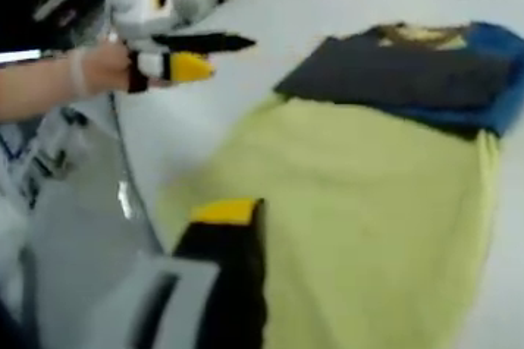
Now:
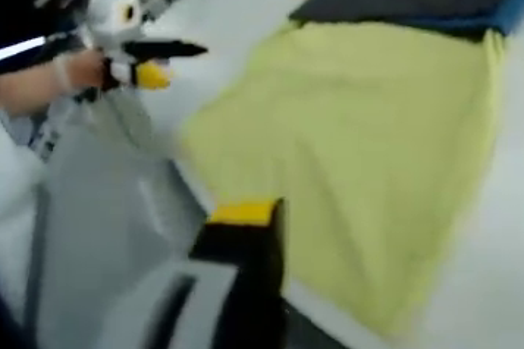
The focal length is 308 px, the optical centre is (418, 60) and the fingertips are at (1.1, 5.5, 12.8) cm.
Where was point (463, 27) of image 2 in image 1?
[454, 122]
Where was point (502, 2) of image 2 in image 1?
[498, 94]
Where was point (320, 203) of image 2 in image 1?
[301, 304]
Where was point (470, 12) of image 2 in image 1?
[462, 104]
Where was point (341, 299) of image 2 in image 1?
out of view
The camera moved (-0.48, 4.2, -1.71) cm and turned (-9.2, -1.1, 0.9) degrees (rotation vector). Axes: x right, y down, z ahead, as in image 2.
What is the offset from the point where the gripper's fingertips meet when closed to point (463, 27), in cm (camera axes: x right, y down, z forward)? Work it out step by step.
Same point in image 1: (454, 122)
Lens distortion: small
Without the rotation = (454, 122) rotated by (9.2, 1.1, -0.9) degrees = (460, 71)
Shift in y = 71 - 27 = 44 px
Pixels from centre = 71 - 60 = 11 px
Depth = (focal length * move down - pixels from centre * move ahead) / shift = (308 * 4.2 - 11 * (-1.71)) / 44 = (1293.6 - (-18.81)) / 44 = 1312.41 / 44 = 29.8 cm
Right of the camera = (x - centre x) * depth / focal length = (463 - 418) * 29.8 / 308 = 4.4 cm
Down from the camera = (y - centre y) * depth / focal length = (27 - 60) * 29.8 / 308 = -3.2 cm
Offset = (right, down, depth) - fingertips = (4.4, -3.2, 29.8) - (1.1, 5.5, 12.8) = (3.3, -8.7, 17.0) cm
Between the fingers? no
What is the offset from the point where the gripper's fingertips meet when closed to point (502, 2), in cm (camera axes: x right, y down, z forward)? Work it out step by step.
Same point in image 1: (498, 94)
Lens distortion: too large to triangulate
Depth ≈ 29.5 cm
Right of the camera ≈ 8.3 cm
Down from the camera ≈ -5.8 cm
Offset = (right, down, depth) - fingertips = (8.3, -5.8, 29.5) - (1.1, 5.5, 12.8) = (7.2, -11.3, 16.7) cm
Between the fingers? no
